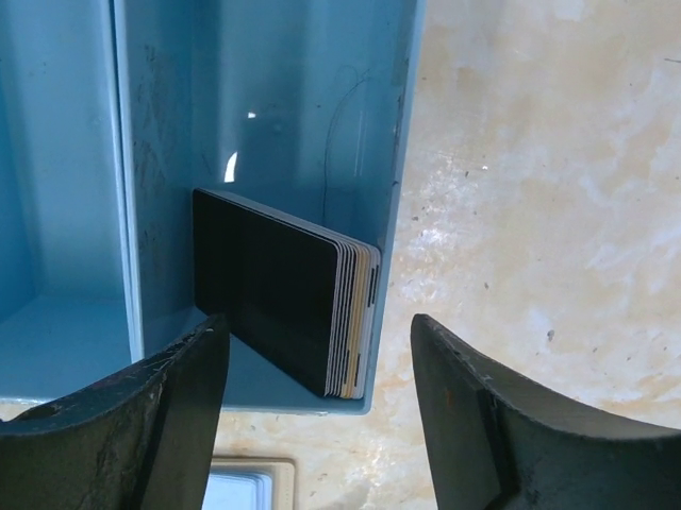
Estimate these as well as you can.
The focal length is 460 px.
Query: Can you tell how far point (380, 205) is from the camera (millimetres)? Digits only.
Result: 150
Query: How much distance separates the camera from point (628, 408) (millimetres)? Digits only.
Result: 244
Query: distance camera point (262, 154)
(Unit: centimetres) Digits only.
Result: 19.1
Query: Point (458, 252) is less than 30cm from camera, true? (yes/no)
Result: Yes
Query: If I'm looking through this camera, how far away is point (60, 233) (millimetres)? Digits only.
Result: 197
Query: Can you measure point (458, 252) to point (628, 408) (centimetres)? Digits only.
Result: 13.4
